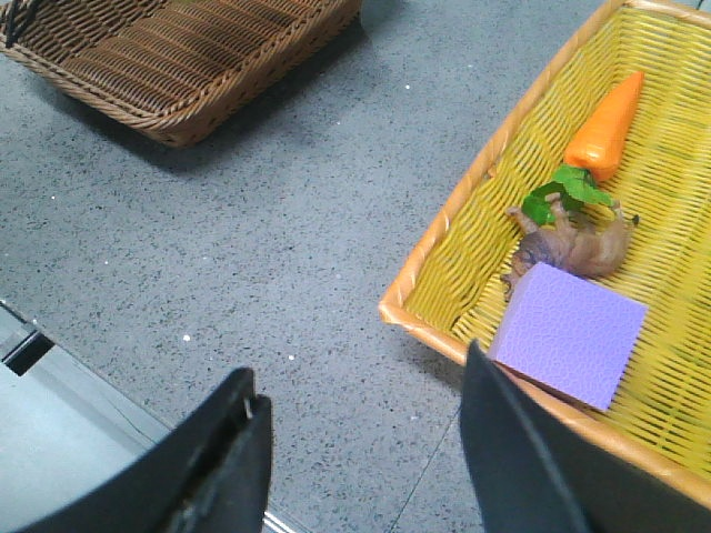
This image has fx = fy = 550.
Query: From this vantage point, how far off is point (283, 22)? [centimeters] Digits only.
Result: 57.2
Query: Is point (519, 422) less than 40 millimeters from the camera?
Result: No
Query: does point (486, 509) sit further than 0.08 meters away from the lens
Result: Yes
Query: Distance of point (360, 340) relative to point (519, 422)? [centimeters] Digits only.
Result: 28.7
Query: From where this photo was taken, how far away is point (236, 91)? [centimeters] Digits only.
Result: 45.4
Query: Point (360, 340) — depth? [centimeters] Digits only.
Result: 37.0
